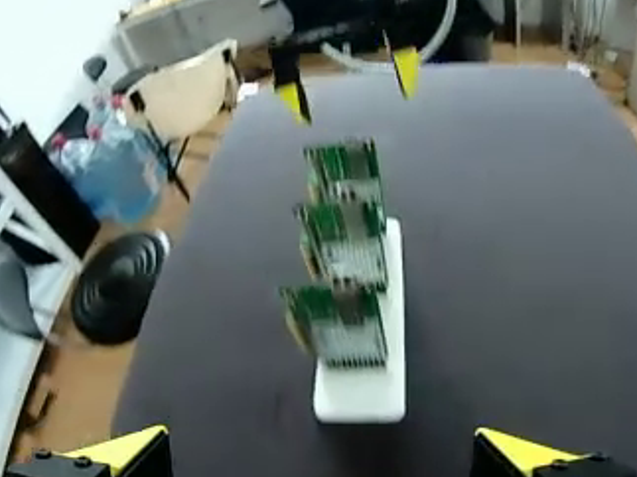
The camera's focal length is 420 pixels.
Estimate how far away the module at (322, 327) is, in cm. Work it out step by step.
Actual size: about 6.5 cm
Opposite edges: (288, 327), (381, 327)
Size in pixels = 381 - 288 = 93 px
Distance from the camera = focal length * actual size / size in pixels = 420 * 6.5 / 93 = 29.4 cm
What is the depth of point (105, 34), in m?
2.185
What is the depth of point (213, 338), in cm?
43.3
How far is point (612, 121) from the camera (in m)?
0.507
